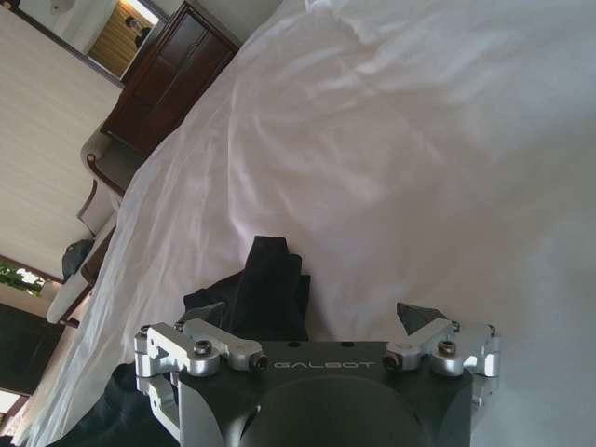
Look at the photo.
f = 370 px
which farther the duvet at (419, 139) or the spot at (90, 192) = The spot at (90, 192)
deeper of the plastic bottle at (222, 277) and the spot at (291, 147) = Not visible
bunched black sleeve (x, y) = (269, 279)
